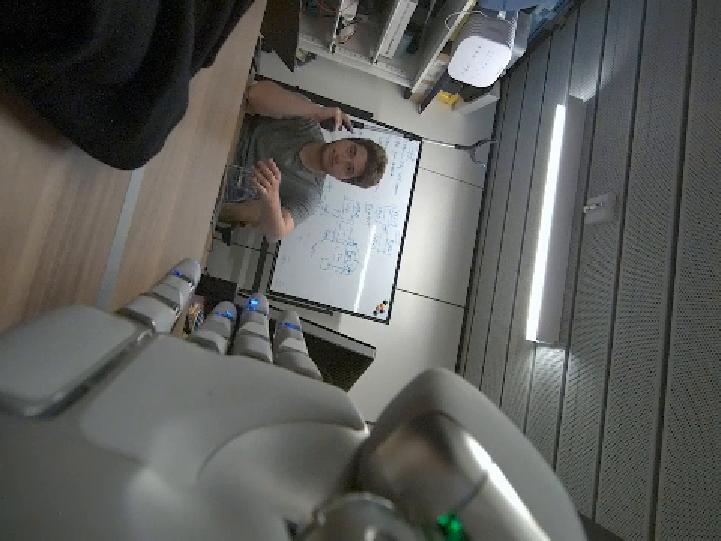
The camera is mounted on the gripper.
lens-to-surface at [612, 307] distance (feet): 5
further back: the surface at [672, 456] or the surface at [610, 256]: surface at [610, 256]
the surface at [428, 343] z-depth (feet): 8
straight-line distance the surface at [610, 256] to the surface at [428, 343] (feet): 4
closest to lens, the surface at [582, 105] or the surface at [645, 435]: surface at [645, 435]
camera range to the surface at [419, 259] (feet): 8
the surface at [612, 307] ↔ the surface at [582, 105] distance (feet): 3
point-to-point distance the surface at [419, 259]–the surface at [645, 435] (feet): 5
